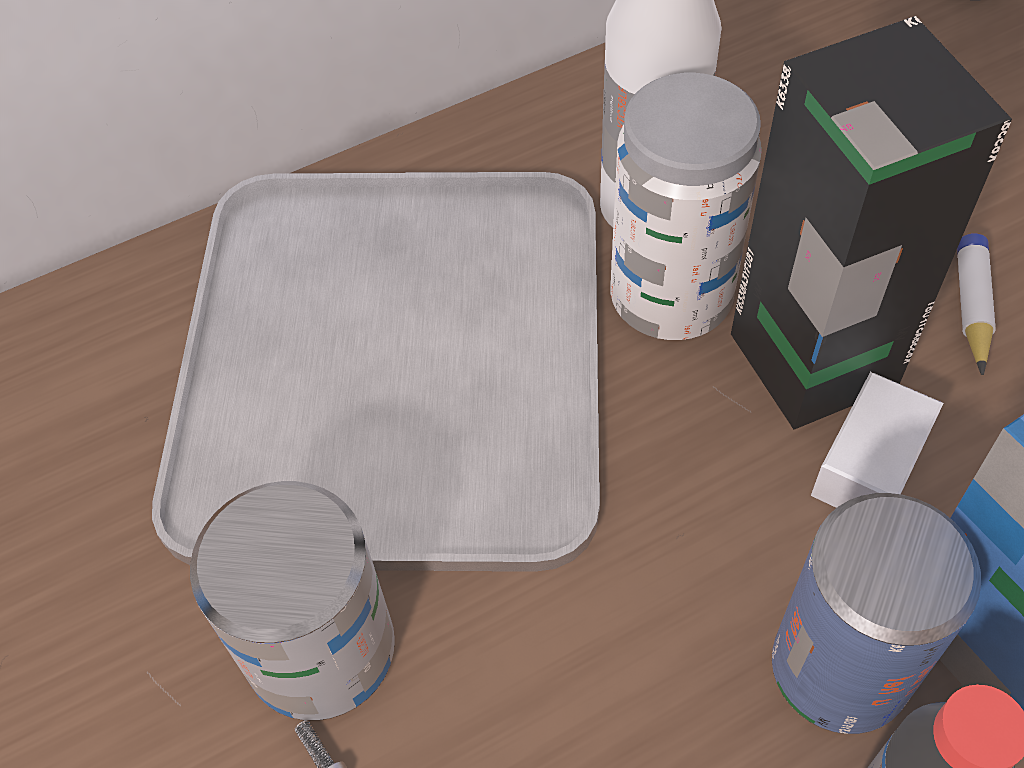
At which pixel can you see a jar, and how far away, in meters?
(682, 203), 0.585 meters

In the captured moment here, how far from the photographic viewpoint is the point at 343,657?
52.5cm

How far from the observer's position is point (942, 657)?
0.576 m

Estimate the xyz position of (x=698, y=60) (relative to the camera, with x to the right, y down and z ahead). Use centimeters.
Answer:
(9.5, -16.6, 61.6)

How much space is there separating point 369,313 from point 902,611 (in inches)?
14.07

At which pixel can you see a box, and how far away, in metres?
(859, 212), 0.504 metres

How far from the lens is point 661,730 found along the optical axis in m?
0.567

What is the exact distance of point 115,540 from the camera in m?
0.633

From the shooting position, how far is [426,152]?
776 mm

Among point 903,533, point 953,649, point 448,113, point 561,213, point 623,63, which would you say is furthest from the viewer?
point 448,113

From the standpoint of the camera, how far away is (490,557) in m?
0.606

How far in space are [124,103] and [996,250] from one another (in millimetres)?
639

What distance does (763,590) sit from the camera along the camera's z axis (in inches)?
23.75

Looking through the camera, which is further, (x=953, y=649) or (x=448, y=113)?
(x=448, y=113)

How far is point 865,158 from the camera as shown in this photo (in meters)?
0.485

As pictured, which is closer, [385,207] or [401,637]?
[401,637]

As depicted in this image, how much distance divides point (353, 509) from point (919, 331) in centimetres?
30.7

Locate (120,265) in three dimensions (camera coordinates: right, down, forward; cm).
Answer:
(-23.9, -7.2, 73.4)
